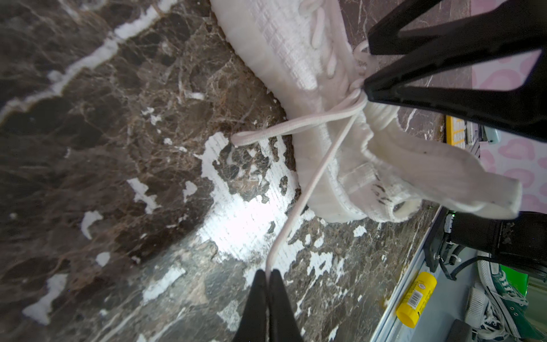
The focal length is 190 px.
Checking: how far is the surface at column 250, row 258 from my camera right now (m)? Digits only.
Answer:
0.147
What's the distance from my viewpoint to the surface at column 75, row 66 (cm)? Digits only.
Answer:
8.6
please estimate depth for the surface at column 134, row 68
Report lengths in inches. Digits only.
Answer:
3.9
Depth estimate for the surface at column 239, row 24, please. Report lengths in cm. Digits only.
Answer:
11.0
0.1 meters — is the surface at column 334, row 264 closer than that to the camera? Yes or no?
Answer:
no
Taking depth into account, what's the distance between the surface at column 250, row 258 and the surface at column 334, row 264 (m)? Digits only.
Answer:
0.109
